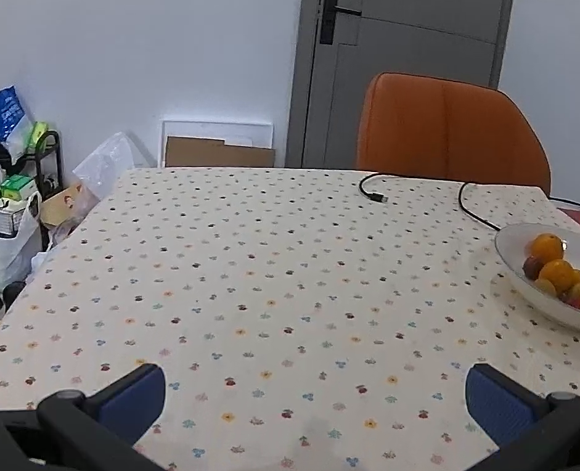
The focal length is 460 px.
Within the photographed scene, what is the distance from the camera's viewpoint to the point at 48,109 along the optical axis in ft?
5.64

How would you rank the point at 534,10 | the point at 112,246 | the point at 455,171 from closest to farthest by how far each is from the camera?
the point at 112,246
the point at 455,171
the point at 534,10

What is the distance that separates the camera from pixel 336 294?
399mm

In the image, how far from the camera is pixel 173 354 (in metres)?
0.31

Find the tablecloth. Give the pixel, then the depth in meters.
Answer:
[261, 279], 0.410 meters

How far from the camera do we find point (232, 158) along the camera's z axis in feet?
5.91

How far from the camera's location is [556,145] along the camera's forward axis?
1.39 meters

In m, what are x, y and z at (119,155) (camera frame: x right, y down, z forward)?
(-0.643, -0.306, 1.633)

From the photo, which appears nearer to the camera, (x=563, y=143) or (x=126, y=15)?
(x=563, y=143)

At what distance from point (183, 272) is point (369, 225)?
228 millimetres

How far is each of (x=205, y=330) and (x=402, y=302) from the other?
173 mm

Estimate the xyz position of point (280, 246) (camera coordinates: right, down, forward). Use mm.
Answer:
(-9, 11, 470)

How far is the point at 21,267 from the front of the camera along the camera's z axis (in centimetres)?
151.7

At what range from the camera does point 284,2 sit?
1627 mm

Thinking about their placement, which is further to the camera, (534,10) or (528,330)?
(534,10)

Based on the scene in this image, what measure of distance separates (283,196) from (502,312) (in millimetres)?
315

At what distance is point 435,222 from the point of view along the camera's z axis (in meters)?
0.56

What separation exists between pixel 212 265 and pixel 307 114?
58.47 inches
